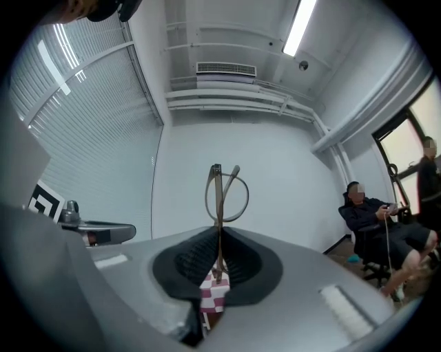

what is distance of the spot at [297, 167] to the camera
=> 1.53 m
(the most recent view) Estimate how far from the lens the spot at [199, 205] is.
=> 1.23 m
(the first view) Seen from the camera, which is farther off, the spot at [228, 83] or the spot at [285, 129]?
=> The spot at [285, 129]
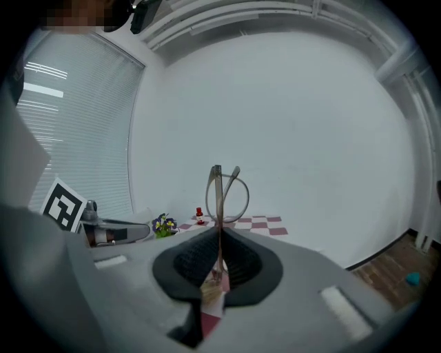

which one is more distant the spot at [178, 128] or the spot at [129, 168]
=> The spot at [178, 128]
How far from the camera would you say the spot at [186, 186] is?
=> 0.83 m
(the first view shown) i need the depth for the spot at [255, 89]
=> 1.28 m
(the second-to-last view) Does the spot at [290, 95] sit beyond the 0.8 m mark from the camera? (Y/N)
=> Y
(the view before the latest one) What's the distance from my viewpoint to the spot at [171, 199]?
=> 1.23 m
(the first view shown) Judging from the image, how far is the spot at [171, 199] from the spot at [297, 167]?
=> 1.99 m
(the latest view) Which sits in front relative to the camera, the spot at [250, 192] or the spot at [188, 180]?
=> The spot at [250, 192]
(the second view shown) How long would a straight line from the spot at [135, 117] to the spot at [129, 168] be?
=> 0.45 m
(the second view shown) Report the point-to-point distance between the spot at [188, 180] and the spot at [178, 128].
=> 0.47 m
